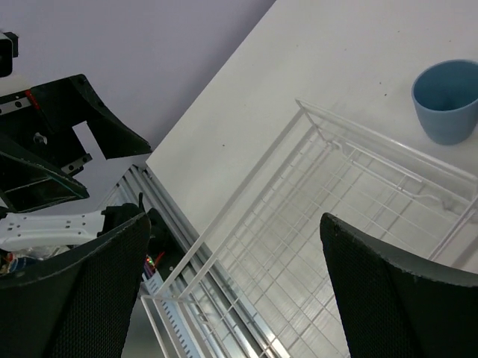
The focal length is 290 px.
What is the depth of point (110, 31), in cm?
67.0
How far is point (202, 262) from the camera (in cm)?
58.3
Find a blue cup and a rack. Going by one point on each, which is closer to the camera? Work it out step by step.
Blue cup: pixel (445, 89), depth ≈ 39.1 cm
Rack: pixel (327, 164), depth ≈ 51.8 cm
Comparison: 39.1 < 51.8
Closer to the camera: blue cup
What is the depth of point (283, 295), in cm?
46.7
